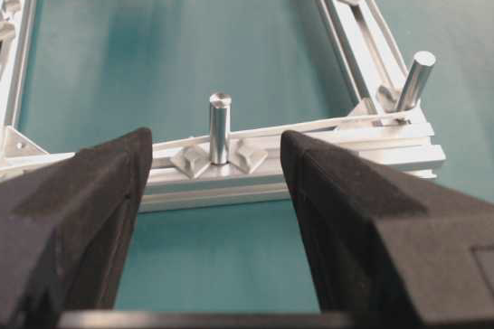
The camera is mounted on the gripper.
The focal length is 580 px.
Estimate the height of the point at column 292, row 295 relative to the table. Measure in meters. 0.000 metres
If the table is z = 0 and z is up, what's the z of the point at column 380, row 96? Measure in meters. 0.032 metres
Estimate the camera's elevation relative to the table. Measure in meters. 0.312 metres
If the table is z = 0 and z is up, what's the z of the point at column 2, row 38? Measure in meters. 0.033 metres
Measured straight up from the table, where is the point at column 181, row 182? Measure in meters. 0.031 metres
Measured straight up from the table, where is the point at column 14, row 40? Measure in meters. 0.029 metres
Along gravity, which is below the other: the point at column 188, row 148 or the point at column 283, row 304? The point at column 283, row 304
